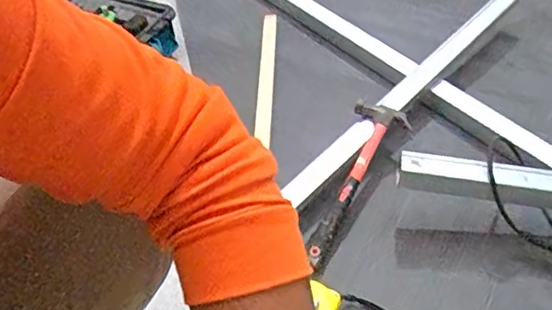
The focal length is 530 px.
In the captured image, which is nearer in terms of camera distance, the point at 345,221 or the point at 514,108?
the point at 345,221

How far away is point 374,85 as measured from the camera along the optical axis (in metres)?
1.002

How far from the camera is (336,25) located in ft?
3.558

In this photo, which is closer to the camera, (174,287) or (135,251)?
(135,251)

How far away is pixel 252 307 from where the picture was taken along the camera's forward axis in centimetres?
31.9

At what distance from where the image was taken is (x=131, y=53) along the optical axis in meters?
0.320

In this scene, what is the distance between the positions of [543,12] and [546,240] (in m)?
0.579

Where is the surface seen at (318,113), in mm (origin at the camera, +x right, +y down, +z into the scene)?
(85, -83, 1073)

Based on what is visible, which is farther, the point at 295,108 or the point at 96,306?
the point at 295,108

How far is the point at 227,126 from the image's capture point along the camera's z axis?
350 millimetres

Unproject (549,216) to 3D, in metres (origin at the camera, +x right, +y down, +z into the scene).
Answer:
(0.366, 0.083, 0.716)

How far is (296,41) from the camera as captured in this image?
3.713ft

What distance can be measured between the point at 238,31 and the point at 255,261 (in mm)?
991

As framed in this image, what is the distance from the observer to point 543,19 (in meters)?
1.096

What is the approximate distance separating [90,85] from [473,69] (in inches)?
37.26

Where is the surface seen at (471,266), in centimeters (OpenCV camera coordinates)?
(26.4, 15.1, 72.1)

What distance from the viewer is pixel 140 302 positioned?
0.411 m

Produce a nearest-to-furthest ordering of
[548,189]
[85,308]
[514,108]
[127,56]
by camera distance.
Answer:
[127,56]
[85,308]
[548,189]
[514,108]

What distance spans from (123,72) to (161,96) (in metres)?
0.026

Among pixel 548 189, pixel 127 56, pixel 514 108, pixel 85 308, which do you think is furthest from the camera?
pixel 514 108

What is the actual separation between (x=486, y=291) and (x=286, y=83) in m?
0.602

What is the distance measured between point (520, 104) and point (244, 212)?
0.897m

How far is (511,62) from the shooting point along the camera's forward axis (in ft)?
3.418
